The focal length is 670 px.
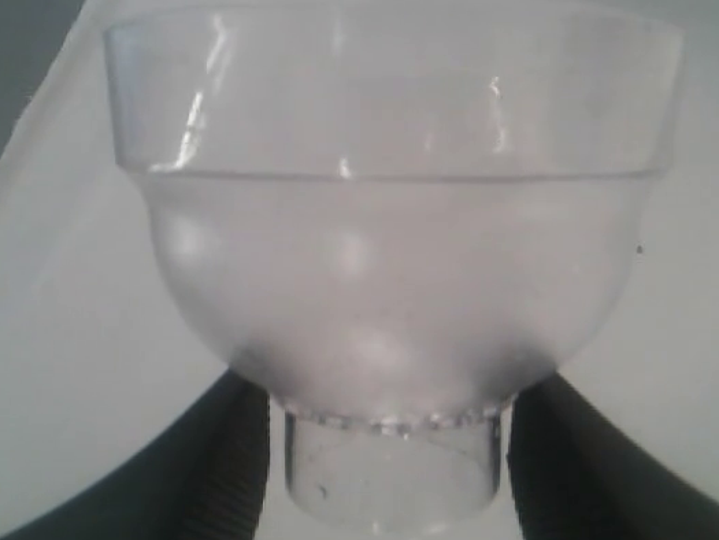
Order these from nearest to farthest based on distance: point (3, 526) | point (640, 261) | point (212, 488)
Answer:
1. point (212, 488)
2. point (640, 261)
3. point (3, 526)

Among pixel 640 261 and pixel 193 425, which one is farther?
pixel 640 261

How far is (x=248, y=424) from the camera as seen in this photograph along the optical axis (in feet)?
0.34

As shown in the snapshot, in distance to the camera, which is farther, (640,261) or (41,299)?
(41,299)

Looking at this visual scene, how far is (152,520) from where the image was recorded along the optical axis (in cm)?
7.3

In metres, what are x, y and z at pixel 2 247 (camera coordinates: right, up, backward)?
(-0.303, 0.020, -0.588)

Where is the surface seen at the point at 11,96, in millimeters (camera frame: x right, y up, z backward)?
(-331, 166, -650)

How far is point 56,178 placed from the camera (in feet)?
1.89

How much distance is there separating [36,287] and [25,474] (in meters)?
0.14

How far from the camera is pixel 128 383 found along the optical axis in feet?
1.71

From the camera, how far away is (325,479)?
0.10 meters

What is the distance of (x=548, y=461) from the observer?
0.322ft

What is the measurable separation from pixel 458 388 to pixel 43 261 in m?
0.54

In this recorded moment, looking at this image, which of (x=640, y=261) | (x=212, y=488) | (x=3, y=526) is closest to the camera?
(x=212, y=488)

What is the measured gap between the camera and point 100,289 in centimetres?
54.3

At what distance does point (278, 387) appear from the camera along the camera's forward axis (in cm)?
10.6

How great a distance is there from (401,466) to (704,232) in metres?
0.35

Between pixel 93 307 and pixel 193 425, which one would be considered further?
pixel 93 307

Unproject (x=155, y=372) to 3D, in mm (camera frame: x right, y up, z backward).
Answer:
(-151, -75, -513)

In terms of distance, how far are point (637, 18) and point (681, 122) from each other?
0.250 feet

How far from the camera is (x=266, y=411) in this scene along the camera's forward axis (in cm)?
11.4

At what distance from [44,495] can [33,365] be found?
9.8 cm

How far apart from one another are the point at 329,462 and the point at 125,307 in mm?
465
